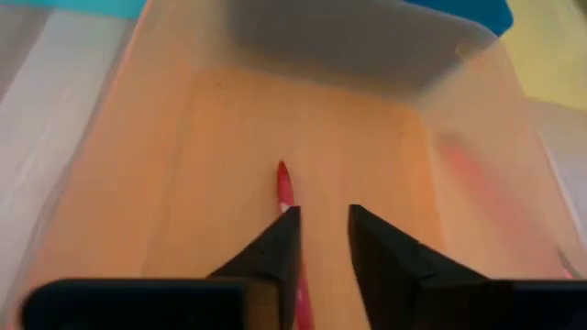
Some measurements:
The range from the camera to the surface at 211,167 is 165 mm.
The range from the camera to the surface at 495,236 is 195 mm.
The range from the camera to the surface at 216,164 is 166 mm.
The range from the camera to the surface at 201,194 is 157 mm.
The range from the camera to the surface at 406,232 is 179 mm.
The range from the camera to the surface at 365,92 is 221 mm.
